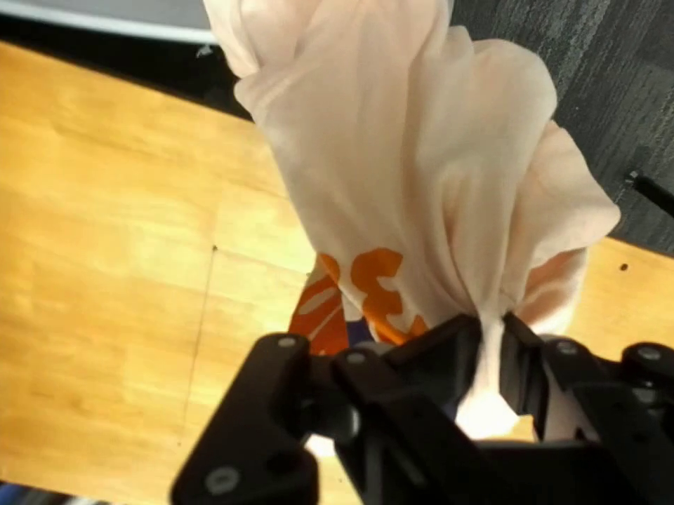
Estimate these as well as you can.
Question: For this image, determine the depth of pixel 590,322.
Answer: Approx. 52.1 centimeters.

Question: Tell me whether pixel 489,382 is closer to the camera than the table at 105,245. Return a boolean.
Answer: True

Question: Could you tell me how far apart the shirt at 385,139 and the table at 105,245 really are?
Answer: Approx. 45.7 centimeters.

